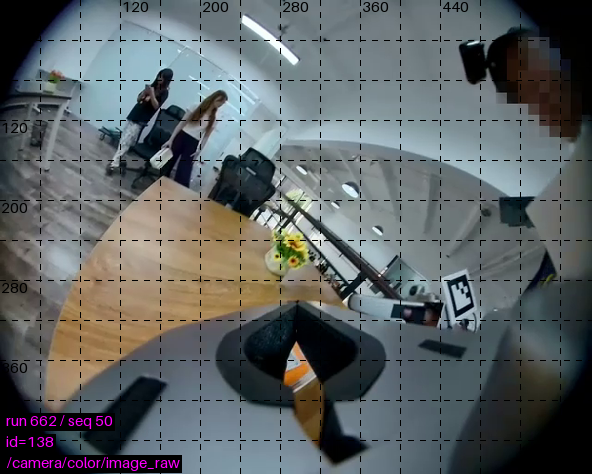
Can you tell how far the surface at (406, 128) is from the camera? 3.6 ft.
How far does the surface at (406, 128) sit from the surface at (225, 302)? 7.0 ft.
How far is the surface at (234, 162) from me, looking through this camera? 3.3 ft.
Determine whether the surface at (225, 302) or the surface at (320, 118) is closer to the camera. The surface at (225, 302).
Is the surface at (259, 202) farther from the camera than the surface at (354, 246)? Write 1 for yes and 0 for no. 0
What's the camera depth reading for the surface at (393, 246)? 16.9 ft.
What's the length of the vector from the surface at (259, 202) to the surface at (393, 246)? 19.6 ft.
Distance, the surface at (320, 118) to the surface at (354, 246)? 17.0 ft.
